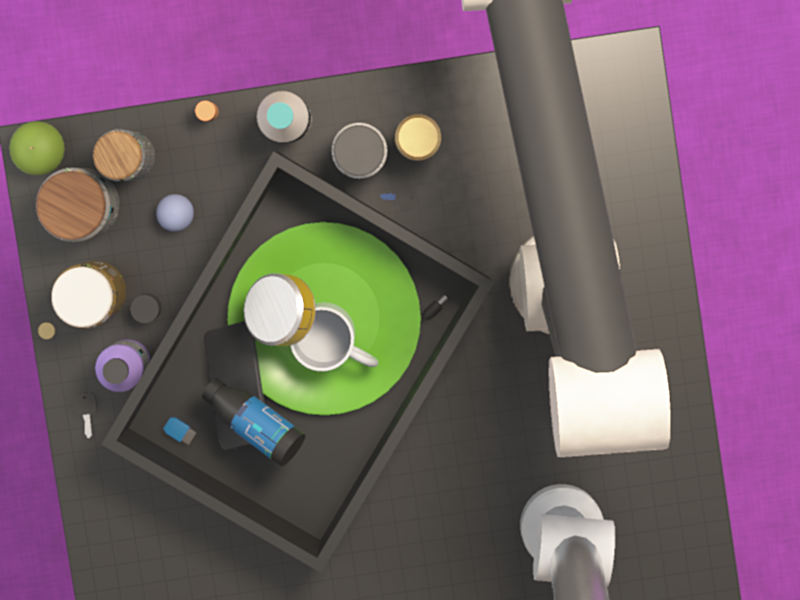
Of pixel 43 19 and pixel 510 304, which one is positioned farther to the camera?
pixel 43 19

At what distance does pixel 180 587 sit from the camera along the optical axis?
2520mm

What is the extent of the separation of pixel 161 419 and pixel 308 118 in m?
0.423

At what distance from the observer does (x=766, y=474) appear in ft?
11.293

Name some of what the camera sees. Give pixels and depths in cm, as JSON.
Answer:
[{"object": "bottle", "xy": [284, 117], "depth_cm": 231.0}]

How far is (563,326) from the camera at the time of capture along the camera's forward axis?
6.668 feet

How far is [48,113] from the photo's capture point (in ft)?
11.136

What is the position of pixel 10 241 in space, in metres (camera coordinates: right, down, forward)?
(-0.655, -0.098, 3.408)

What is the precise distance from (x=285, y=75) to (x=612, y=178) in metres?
1.035

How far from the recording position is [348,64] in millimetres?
3392

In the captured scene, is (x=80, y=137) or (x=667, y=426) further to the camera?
(x=80, y=137)

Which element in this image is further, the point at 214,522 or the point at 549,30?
the point at 214,522

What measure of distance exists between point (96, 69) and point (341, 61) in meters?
0.410

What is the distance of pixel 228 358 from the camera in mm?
2468

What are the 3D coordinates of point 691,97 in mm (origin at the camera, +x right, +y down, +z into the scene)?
(489, -340, 3400)

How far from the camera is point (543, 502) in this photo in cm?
248.1

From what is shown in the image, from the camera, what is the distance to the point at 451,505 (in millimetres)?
2515

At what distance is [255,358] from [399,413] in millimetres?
186
